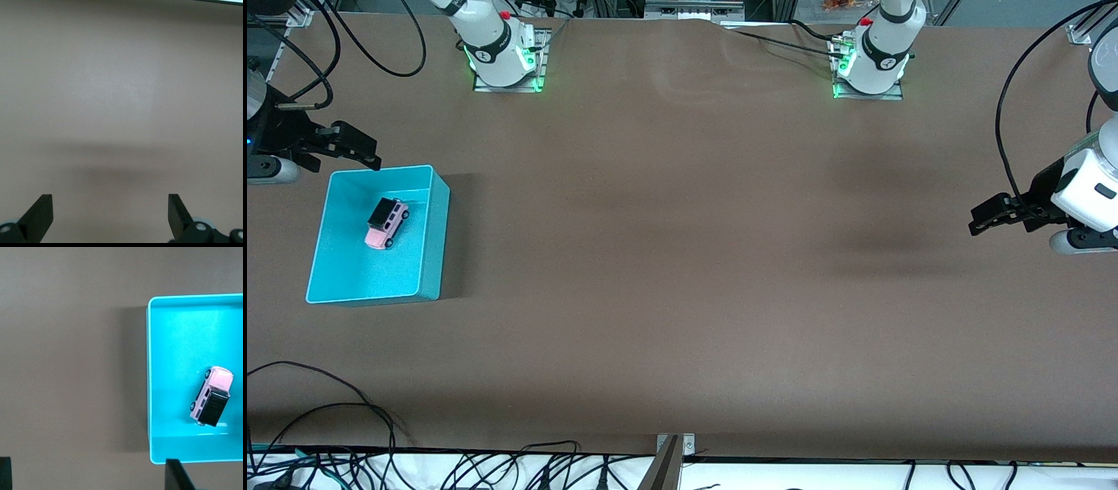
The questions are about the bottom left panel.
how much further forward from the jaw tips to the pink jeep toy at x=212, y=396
Approx. 0.373 m
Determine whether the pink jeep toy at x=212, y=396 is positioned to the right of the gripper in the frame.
Yes
